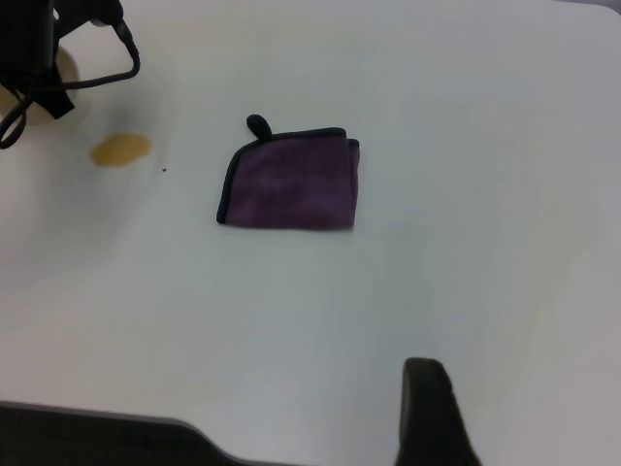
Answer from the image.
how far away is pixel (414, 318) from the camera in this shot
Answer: 51.3 cm
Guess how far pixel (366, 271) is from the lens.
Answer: 53.8 cm
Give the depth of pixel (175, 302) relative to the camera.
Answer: 51.9 cm
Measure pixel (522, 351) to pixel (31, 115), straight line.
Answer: 54.1 cm
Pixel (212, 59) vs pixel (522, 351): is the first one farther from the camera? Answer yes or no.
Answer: yes
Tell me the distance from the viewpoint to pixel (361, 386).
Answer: 48.0 cm
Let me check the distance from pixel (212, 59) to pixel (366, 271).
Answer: 32.2 cm
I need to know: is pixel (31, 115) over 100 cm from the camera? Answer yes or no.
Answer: no
